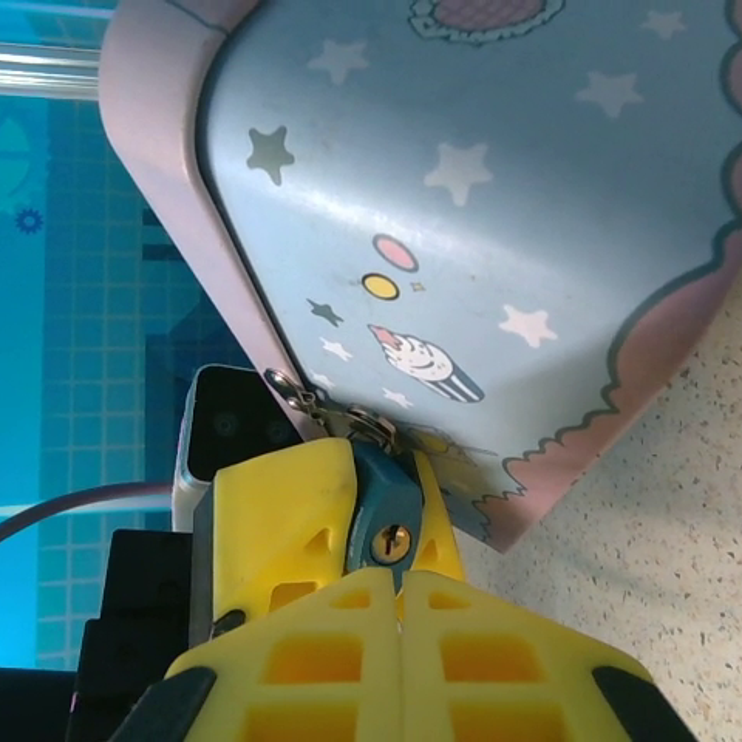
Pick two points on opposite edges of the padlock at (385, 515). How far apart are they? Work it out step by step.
True size ≈ 1.3 cm
Endpoints: (356, 514), (420, 518)
Size in the image = √((420 - 356)² + (518 - 514)²) = 64 px
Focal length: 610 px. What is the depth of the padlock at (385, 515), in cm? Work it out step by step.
Depth = focal length × true size / size in the image = 610 × 1.3 / 64 = 12.4 cm
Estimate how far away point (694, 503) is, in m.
0.209
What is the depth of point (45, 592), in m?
0.647
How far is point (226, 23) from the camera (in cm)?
6.6
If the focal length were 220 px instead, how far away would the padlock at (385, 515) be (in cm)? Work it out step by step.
Depth = focal length × true size / size in the image = 220 × 1.3 / 64 = 4.5 cm
